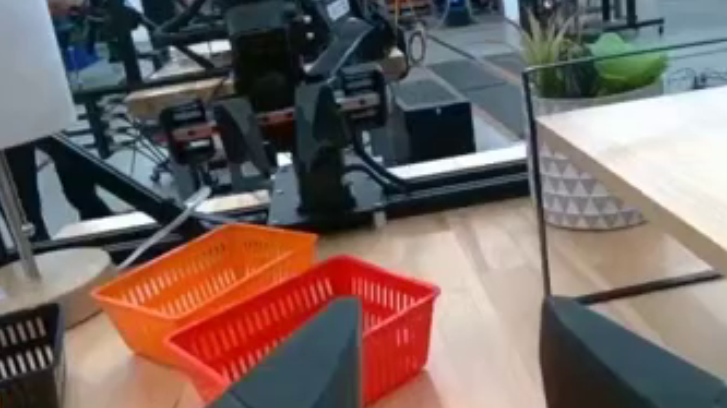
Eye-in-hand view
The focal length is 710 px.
**Question:** depth of the spot at (335, 372)
Use cm. Return JSON.
**Answer:** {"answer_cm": 7.8}

**Question:** need distance the spot at (260, 300) to the spot at (684, 258)
Use cm. Return JSON.
**Answer:** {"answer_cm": 33.2}

**Question:** Any idea how far the spot at (721, 212) is from the spot at (94, 358), in cm? Return JSON.
**Answer:** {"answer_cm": 46.4}

**Question:** What's the depth to the spot at (721, 212), in cm? Return JSON.
**Answer:** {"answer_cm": 29.7}

**Question:** does the camera sit more than 17 cm from the spot at (249, 398)
Return JSON.
**Answer:** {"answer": false}

**Question:** Which is nearer to us in this shot, the spot at (380, 258) or the spot at (94, 358)? Return JSON.
**Answer:** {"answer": "spot at (94, 358)"}

